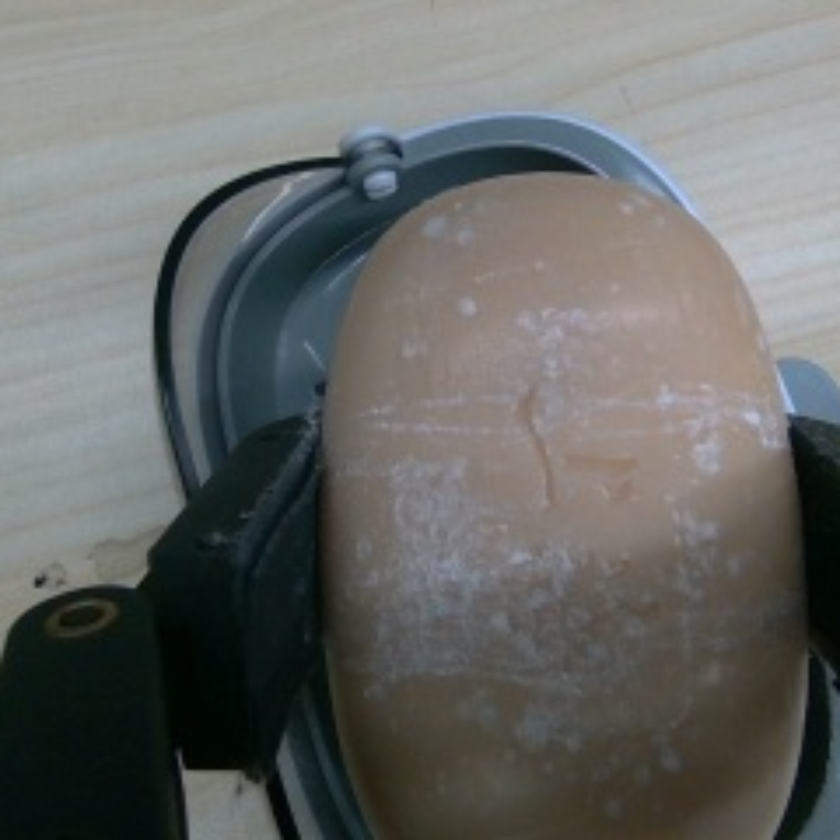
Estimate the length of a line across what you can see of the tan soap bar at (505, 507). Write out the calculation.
Physical size: about 5.1 cm
Edge pixels: (323, 507), (796, 507)
Size in the image = 796 - 323 = 473 px
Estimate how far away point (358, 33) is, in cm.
17.6
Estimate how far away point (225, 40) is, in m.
0.17
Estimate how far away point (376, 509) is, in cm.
7.9
